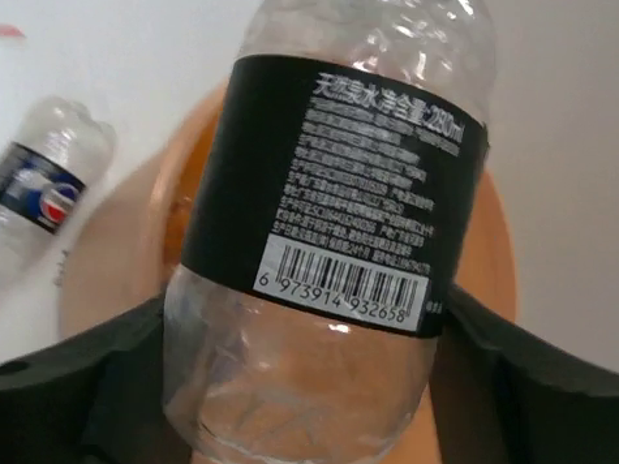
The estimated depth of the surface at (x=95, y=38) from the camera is 43.3 cm.
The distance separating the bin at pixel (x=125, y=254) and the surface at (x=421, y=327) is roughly 14.5 cm.
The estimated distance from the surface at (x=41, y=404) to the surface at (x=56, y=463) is 1.0 cm.
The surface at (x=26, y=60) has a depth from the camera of 40.1 cm.
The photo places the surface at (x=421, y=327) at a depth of 10.5 cm.
